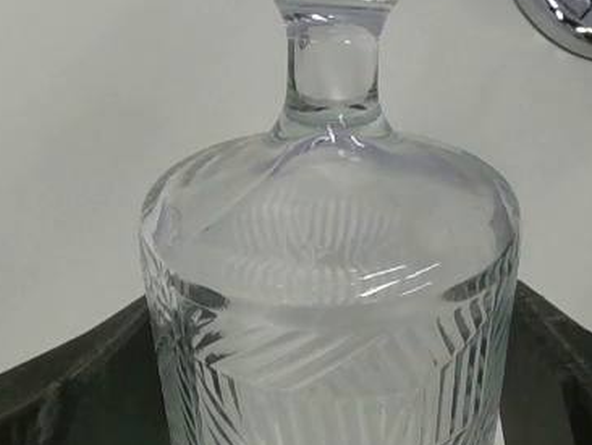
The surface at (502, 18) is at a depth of 46.3 cm.
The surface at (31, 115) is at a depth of 38.7 cm.
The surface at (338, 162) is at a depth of 10.3 cm.
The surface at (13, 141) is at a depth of 38.0 cm.
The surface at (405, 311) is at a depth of 9.3 cm.
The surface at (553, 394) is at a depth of 9.0 cm.
